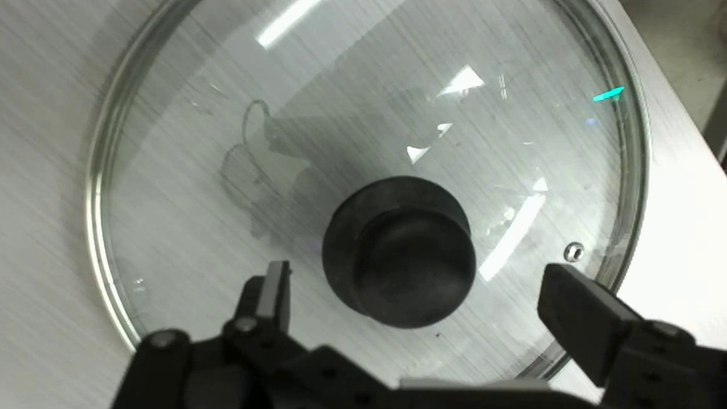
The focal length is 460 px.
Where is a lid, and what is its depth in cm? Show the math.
Location: (288, 101)
Endpoints: (89, 192), (643, 192)
Apparent size = 643 − 89 = 554 px
Actual size ≈ 26.1 cm
Distance = focal length × actual size ÷ apparent size = 460 × 26.1 ÷ 554 = 21.7 cm
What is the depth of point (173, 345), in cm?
10.6
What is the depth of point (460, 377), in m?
0.252
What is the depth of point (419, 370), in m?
0.248
